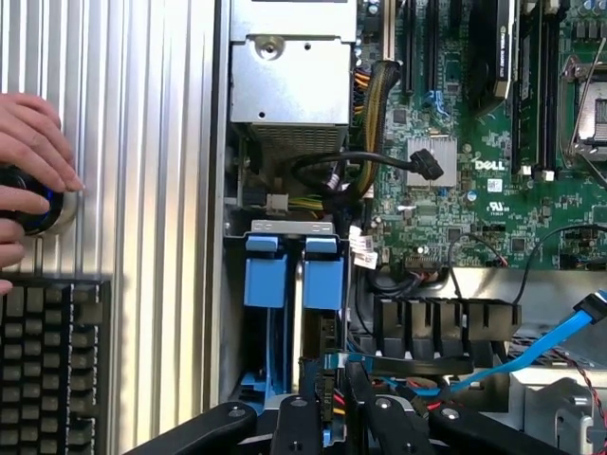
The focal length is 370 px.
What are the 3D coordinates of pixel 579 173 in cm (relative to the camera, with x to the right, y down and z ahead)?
(25.3, -5.3, 33.7)

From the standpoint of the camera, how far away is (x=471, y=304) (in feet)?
0.870

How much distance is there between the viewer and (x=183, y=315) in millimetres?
369

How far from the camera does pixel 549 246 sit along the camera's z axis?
13.30 inches

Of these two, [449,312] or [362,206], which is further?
[362,206]

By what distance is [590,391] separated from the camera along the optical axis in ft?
0.649

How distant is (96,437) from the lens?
0.346 meters

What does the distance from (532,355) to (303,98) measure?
198mm

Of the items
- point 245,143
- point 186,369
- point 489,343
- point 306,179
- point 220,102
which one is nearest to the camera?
point 220,102

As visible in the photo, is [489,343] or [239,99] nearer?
[239,99]

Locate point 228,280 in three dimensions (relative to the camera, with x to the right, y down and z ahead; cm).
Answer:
(-4.1, 2.7, 20.5)

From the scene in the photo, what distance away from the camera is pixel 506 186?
33.9 centimetres

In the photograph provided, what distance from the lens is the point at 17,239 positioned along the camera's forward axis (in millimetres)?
315

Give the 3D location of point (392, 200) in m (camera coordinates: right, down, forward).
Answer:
(0.082, -0.029, 0.341)

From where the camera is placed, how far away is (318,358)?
0.685 ft

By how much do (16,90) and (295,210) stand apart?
0.324 m

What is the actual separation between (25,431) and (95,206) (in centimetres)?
21.3

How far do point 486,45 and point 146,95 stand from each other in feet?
1.021

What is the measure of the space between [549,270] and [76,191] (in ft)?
1.501

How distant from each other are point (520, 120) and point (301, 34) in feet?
0.770

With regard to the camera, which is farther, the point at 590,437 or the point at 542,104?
the point at 542,104

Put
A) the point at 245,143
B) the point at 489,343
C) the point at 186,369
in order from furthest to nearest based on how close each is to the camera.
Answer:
the point at 186,369 → the point at 489,343 → the point at 245,143

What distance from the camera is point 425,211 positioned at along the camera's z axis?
1.115ft
